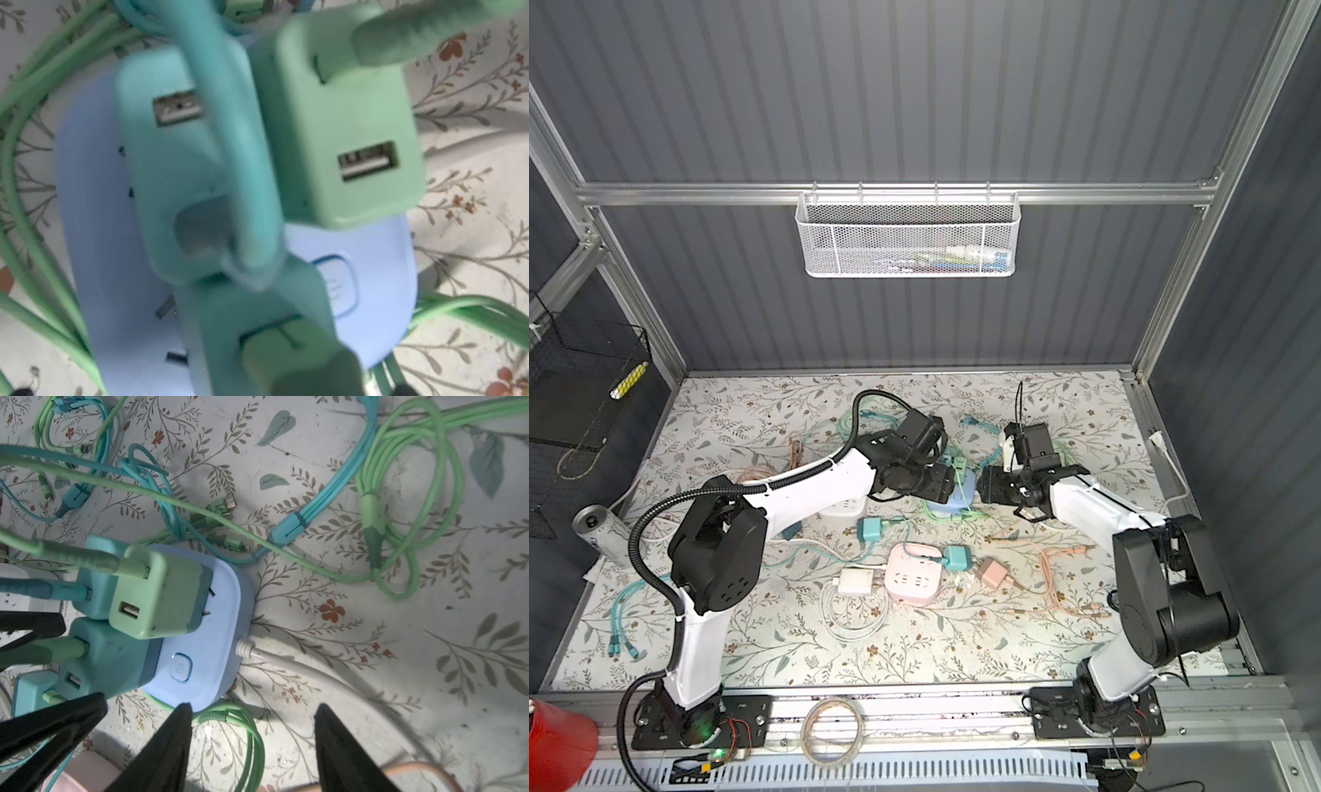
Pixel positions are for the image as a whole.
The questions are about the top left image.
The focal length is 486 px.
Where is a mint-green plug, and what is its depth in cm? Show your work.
Location: (341, 134)
Edges: (314, 13), (363, 224)
Apparent span = √((363 - 314)² + (224 - 13)²) = 217 px
Actual span ≈ 3.9 cm
Depth = focal length · actual span / apparent span = 486 · 3.9 / 217 = 8.7 cm
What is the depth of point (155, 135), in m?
0.087
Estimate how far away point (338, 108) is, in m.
0.093
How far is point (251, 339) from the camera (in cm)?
8.6
